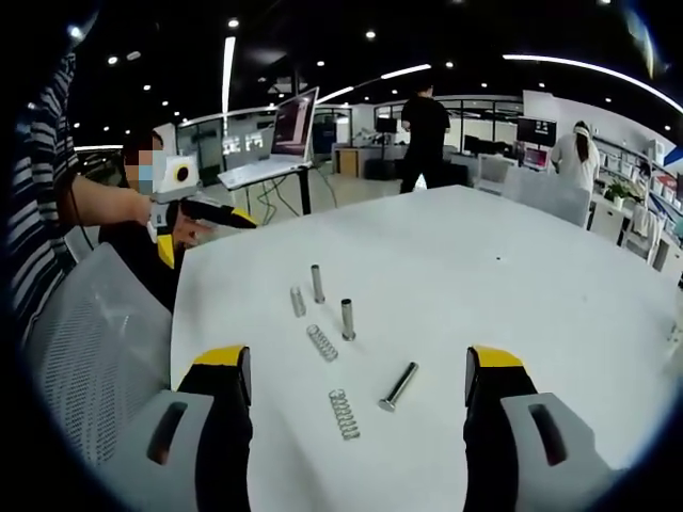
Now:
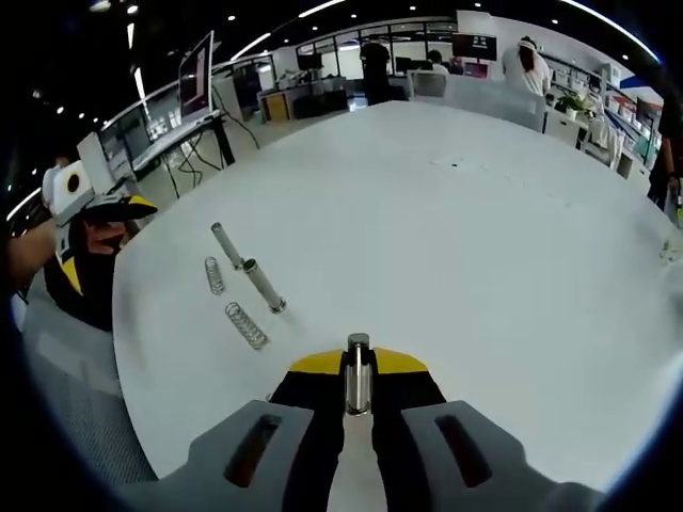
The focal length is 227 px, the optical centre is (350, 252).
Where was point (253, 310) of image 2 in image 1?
[329, 334]
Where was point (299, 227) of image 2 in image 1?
[372, 285]
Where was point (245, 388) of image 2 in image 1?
[311, 386]
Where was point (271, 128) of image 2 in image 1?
[341, 183]
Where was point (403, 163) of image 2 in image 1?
[459, 251]
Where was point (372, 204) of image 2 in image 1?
[430, 280]
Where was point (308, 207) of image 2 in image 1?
[381, 271]
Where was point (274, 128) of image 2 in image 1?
[344, 183]
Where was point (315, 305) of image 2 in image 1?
[378, 342]
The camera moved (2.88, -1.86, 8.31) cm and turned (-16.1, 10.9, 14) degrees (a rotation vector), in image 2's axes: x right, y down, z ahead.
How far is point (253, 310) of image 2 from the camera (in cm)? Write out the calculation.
In image 1: (329, 334)
Lens distortion: too large to triangulate
Depth: about 19.3 cm
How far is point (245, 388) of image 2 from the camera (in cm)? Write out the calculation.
In image 1: (311, 386)
Lens distortion: too large to triangulate
Depth: about 14.0 cm
